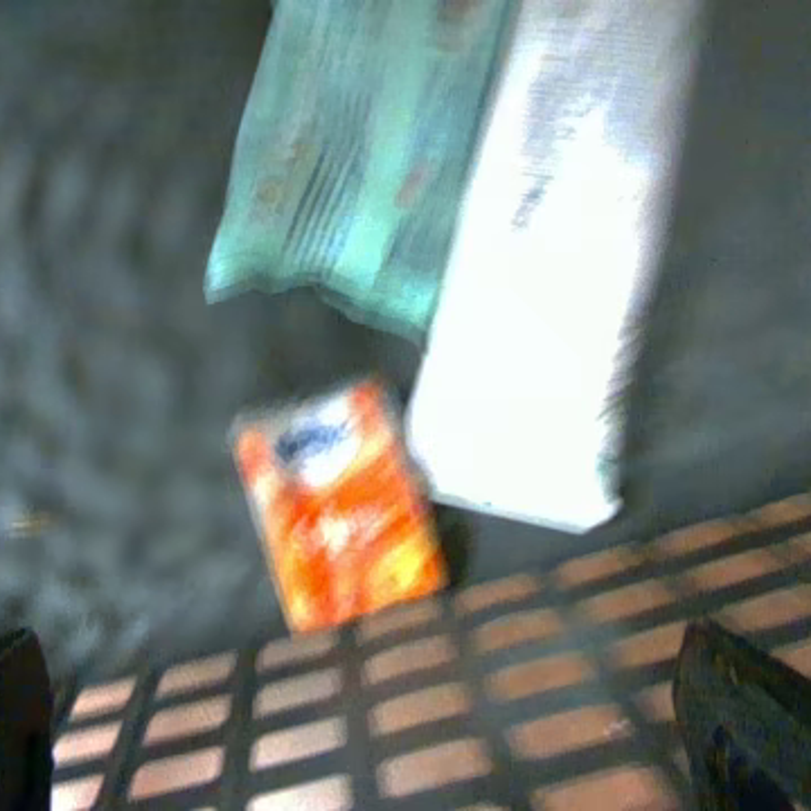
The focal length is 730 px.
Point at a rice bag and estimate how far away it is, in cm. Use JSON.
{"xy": [372, 79], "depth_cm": 21.4}
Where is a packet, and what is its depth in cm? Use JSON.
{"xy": [336, 505], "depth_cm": 23.0}
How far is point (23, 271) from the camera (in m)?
0.240
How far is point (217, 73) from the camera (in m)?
0.232
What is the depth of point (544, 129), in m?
0.217
